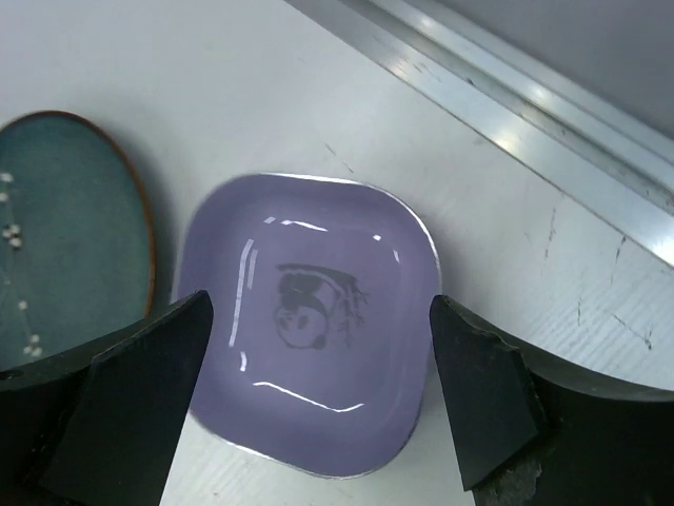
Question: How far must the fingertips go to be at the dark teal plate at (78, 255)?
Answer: Approximately 23.2 centimetres.

